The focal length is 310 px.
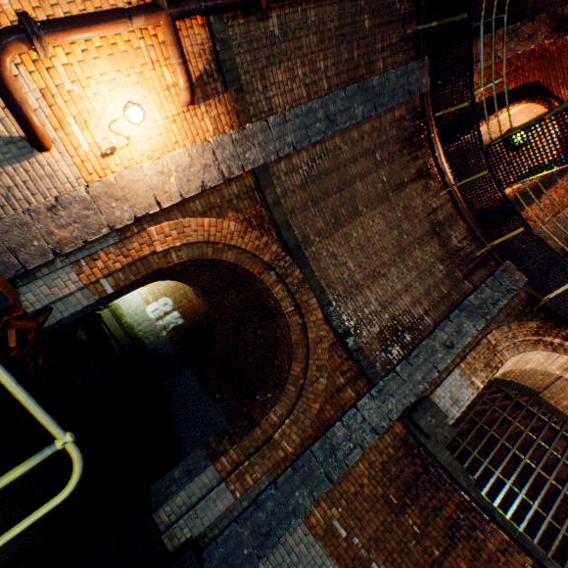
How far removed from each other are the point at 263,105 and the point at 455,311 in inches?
235

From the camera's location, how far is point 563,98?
8.78 metres

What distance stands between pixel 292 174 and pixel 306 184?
0.36m

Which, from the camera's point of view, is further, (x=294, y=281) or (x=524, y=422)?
(x=524, y=422)

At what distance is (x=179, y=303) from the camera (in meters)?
19.4

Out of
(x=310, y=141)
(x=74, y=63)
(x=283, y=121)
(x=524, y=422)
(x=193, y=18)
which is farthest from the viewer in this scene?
(x=524, y=422)

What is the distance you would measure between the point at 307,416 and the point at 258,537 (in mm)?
1906

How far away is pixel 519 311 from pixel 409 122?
537 cm

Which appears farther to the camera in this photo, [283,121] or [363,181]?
[363,181]

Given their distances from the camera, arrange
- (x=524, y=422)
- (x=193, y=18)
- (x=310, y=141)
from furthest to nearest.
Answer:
(x=524, y=422) > (x=310, y=141) > (x=193, y=18)

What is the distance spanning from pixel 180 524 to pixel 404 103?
372 inches

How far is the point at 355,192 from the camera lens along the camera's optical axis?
6.99 metres

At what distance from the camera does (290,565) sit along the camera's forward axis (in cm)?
490

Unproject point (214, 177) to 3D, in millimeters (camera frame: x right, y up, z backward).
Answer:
(-1132, 1751, -5160)

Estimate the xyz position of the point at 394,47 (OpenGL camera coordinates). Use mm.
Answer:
(2389, 5121, -6770)

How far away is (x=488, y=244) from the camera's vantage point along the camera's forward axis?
825 centimetres

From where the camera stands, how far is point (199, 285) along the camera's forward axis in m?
14.8

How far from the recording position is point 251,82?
5239mm

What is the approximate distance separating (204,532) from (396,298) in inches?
223

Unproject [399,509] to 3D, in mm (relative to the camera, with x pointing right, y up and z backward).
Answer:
(1986, -3886, -5393)

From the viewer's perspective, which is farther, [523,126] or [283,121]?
[523,126]

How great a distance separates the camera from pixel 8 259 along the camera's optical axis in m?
3.97

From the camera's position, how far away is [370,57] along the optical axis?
6.50 metres
